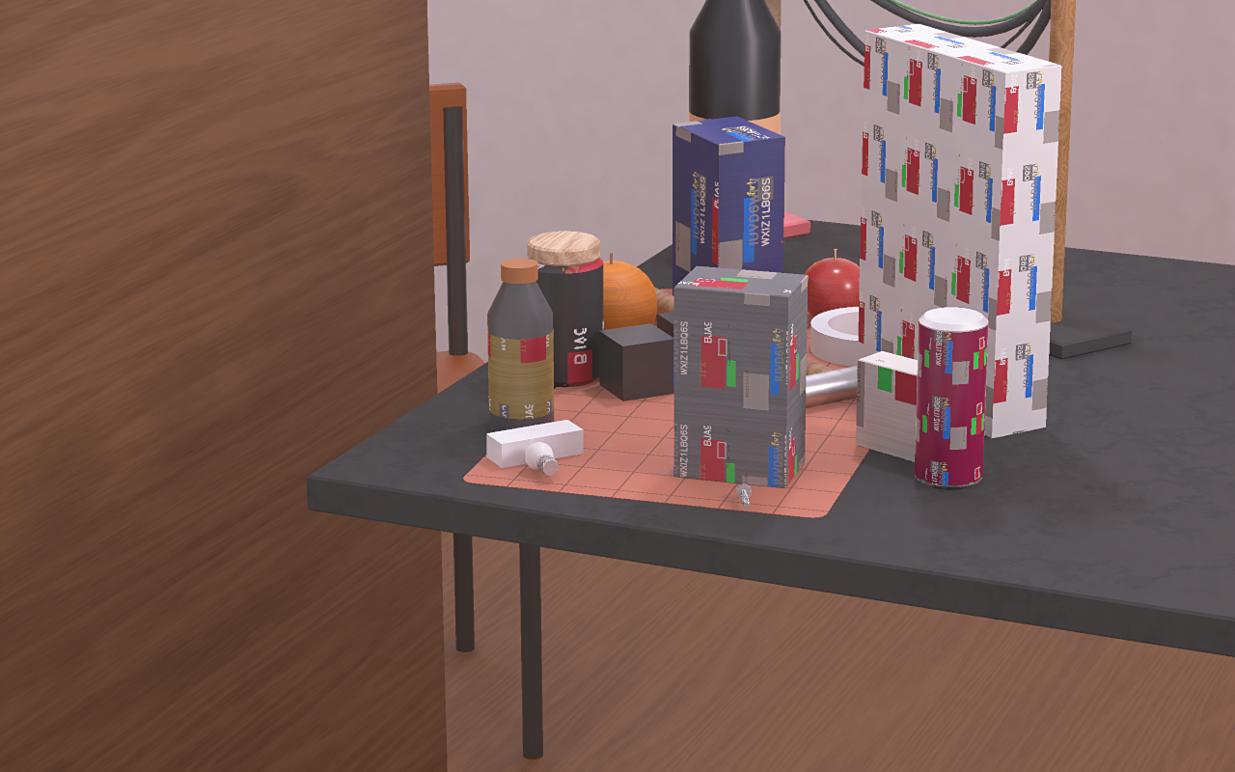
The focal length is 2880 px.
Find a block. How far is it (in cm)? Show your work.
Position in the image: (520, 439)
Edge pixels: (487, 451), (582, 435)
Span in the image = sqrt((582 - 487)^2 + (451 - 435)^2) = 96 px
Physical span: about 7.8 cm
Depth = focal length * physical span / span in the image = 2880 * 7.8 / 96 = 234.0 cm
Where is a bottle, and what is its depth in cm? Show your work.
Position in the image: (520, 350)
Edge pixels: (518, 258), (522, 426)
Span in the image = sqrt((522 - 518)^2 + (426 - 258)^2) = 168 px
Physical span: about 13.8 cm
Depth = focal length * physical span / span in the image = 2880 * 13.8 / 168 = 236.6 cm
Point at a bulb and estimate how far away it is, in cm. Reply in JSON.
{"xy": [541, 458], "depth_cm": 224.9}
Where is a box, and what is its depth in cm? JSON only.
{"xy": [961, 205], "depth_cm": 232.1}
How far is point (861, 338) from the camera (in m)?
2.48
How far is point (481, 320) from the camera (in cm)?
519.4
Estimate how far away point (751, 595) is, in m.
4.46
